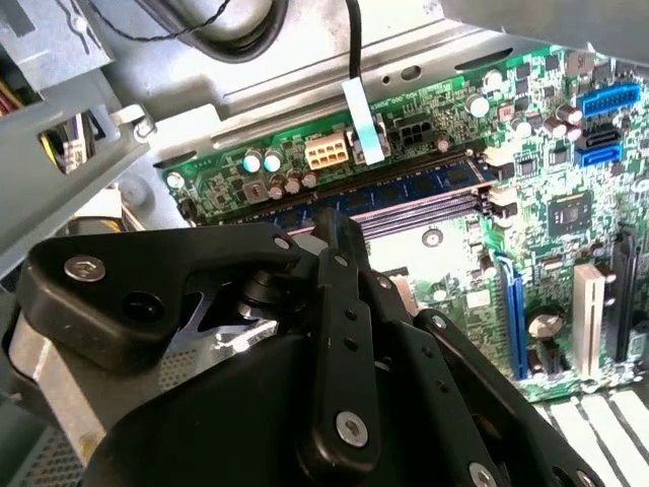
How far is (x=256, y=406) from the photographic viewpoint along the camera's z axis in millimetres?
67

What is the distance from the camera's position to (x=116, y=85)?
0.630ft

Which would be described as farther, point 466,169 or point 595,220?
point 595,220

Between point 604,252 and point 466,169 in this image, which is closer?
point 466,169

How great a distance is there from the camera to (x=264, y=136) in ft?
0.636

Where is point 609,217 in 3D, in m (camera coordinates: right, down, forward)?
(0.152, -0.013, 0.211)

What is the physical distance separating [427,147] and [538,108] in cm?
5.2

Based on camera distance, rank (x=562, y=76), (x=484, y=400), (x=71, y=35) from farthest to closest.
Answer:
(x=562, y=76) → (x=71, y=35) → (x=484, y=400)

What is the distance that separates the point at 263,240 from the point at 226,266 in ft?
0.056

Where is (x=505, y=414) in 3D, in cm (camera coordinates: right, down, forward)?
(4.1, 3.9, 9.1)

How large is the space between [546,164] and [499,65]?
0.184 ft

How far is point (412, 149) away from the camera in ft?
0.631

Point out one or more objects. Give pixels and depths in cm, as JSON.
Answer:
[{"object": "ram", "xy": [407, 189], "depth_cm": 17.6}]

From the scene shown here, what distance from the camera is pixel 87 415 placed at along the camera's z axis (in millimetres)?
60

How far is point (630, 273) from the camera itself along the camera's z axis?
0.218 meters

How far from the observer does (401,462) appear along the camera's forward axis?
68 mm

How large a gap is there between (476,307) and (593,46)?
0.635 feet

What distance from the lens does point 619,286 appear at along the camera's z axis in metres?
0.224
